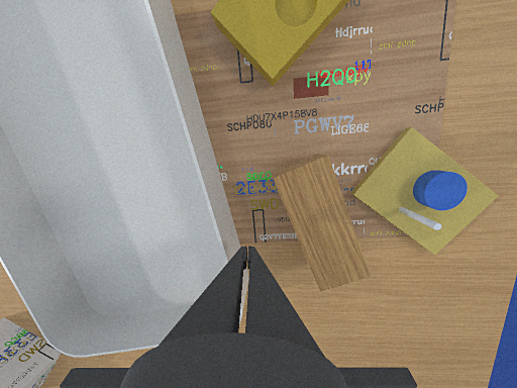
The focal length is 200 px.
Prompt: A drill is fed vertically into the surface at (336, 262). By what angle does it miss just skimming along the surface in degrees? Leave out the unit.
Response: 90

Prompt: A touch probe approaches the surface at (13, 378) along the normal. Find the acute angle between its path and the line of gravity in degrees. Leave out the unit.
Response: 90

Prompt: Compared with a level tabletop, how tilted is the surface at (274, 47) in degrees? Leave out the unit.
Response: 0

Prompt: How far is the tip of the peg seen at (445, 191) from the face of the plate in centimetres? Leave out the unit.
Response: 1.4

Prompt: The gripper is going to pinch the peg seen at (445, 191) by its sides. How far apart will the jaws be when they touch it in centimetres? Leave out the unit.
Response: 3.3

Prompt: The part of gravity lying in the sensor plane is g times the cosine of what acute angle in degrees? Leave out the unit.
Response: 76

